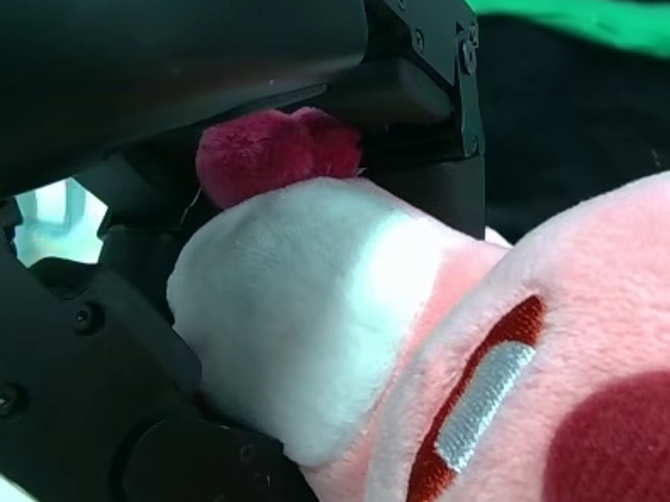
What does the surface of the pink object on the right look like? It has a soft, fuzzy, plush texture with short fibres.
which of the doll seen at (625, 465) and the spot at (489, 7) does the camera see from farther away spot at (489, 7)
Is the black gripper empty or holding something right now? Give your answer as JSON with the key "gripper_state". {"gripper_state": "holding something"}
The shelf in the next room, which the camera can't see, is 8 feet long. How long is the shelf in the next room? 8 feet long
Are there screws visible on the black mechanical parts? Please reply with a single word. Yes
